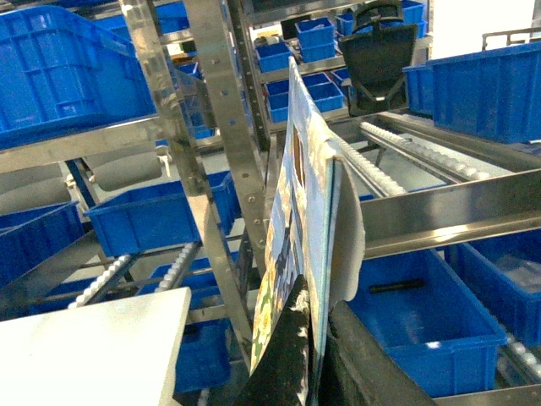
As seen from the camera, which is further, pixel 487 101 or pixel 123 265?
pixel 123 265

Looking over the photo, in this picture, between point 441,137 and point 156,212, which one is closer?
point 441,137

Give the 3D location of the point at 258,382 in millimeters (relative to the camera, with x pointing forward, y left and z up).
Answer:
(63, 4, -32)

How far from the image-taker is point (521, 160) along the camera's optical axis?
1.982ft

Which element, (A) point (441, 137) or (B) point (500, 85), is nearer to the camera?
(B) point (500, 85)

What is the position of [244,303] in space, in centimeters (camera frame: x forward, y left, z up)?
(76.8, 7.6, -20.8)

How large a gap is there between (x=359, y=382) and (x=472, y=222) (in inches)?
22.80

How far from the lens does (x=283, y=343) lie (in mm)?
71

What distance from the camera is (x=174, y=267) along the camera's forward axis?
3.138ft

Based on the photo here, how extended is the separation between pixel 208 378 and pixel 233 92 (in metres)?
0.847

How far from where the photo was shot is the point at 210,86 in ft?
1.774

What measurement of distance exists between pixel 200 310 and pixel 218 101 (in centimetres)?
45.8

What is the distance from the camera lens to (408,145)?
916mm

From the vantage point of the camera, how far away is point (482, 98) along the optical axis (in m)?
0.701

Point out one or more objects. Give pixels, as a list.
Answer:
- bag (296, 220)

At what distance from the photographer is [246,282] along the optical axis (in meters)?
0.797

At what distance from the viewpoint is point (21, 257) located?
3.520 ft

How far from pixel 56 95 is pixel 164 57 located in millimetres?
181
